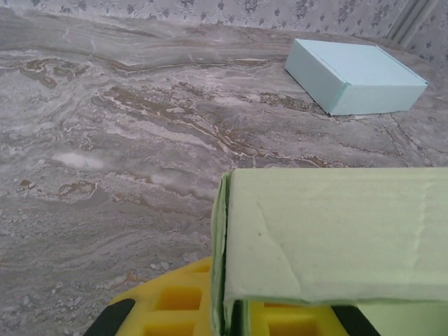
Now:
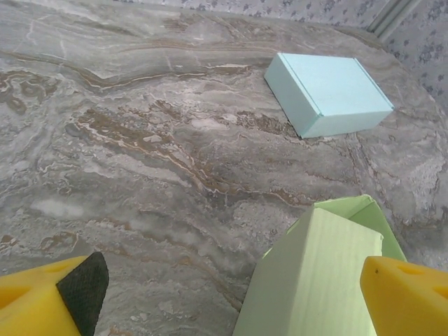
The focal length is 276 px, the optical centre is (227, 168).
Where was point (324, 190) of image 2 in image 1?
[363, 160]
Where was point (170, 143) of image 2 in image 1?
[193, 114]
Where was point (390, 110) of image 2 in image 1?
[425, 85]
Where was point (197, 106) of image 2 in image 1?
[219, 87]
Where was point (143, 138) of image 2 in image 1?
[166, 110]
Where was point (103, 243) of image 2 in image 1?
[123, 193]
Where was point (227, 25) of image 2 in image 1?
[245, 32]
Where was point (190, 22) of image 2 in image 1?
[209, 29]
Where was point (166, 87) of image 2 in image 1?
[188, 73]
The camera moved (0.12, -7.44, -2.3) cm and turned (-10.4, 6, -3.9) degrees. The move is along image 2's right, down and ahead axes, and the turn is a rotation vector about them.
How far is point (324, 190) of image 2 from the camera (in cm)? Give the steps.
In image 1: (363, 160)
Lens distortion: small
Without the rotation = (363, 160) rotated by (10.4, -6, 3.9) degrees = (333, 119)
Disparity in y = 119 - 190 = -71 px
Pixels from centre = 119 - 168 = -49 px
Depth = (focal length × move down - pixels from centre × move ahead) / disparity = (276 × (-7.44) - (-49) × (-2.3)) / (-71) = (-2053.44 - 112.7) / (-71) = -2166.14 / (-71) = 30.5 cm
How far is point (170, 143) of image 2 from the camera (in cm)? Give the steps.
In image 1: (193, 114)
Lens distortion: small
Without the rotation = (193, 114) rotated by (10.4, -6, 3.9) degrees = (166, 54)
Disparity in y = 54 - 143 = -89 px
Pixels from centre = 54 - 168 = -114 px
Depth = (focal length × move down - pixels from centre × move ahead) / disparity = (276 × (-7.44) - (-114) × (-2.3)) / (-89) = (-2053.44 - 262.2) / (-89) = -2315.64 / (-89) = 26.0 cm
